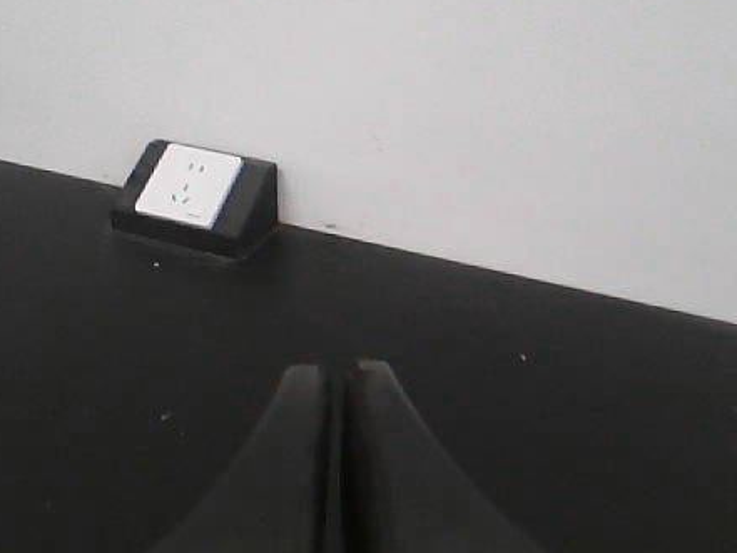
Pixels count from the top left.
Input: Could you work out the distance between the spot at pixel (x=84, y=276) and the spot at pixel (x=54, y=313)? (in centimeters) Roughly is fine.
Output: Just about 6 cm.
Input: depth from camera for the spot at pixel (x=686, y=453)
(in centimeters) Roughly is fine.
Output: Its depth is about 60 cm.
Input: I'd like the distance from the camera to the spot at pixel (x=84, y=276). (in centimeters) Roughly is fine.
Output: 75 cm from the camera.
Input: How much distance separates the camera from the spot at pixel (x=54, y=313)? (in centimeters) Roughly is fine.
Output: It's about 70 cm away.
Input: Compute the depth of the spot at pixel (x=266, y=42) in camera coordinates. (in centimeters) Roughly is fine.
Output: It's roughly 77 cm from the lens.
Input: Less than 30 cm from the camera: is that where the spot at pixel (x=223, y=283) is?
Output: No
